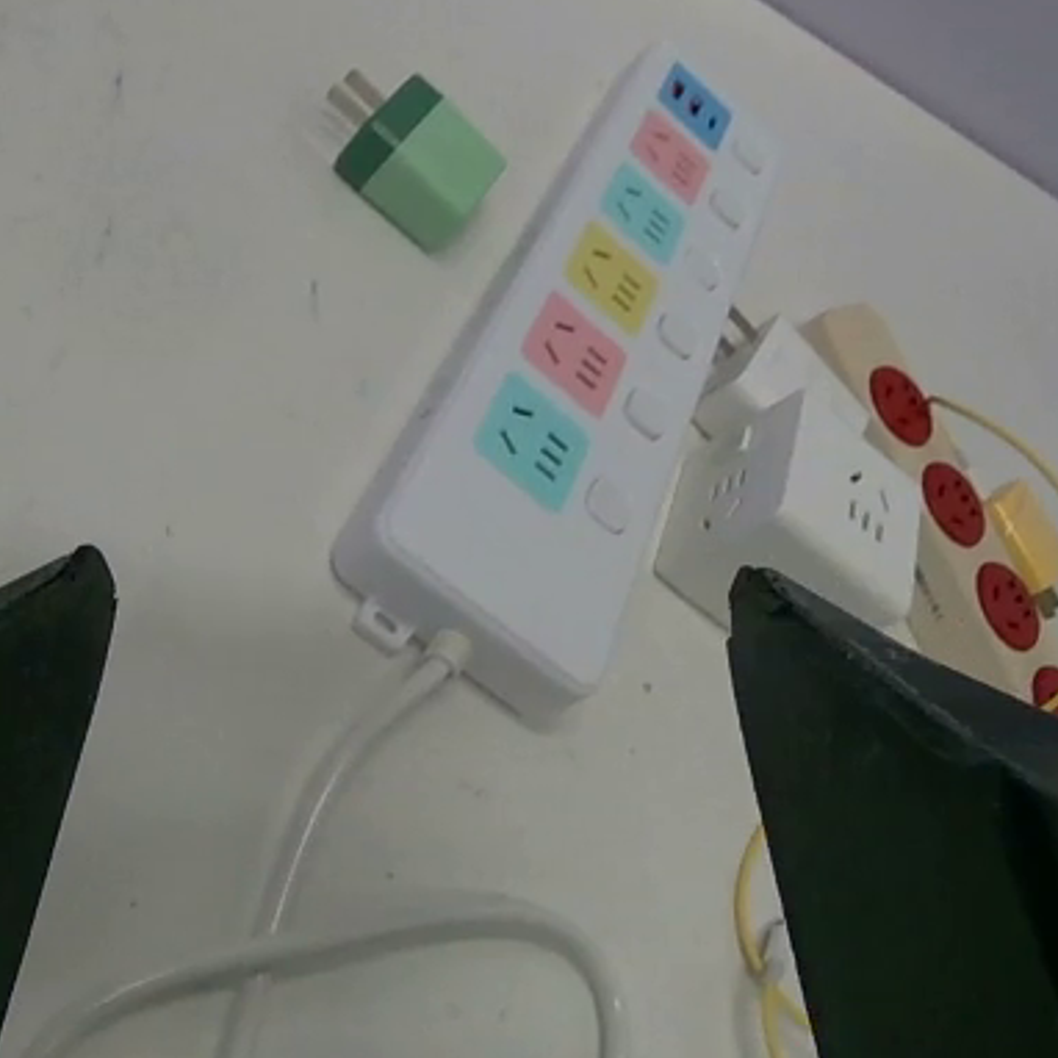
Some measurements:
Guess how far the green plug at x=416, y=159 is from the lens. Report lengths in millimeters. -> 350
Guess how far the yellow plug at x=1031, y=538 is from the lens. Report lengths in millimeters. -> 462
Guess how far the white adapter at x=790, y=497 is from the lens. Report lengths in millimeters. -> 330
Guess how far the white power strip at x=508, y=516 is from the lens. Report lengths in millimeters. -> 302
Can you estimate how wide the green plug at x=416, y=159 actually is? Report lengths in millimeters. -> 44
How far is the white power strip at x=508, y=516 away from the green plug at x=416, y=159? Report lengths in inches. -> 4.9
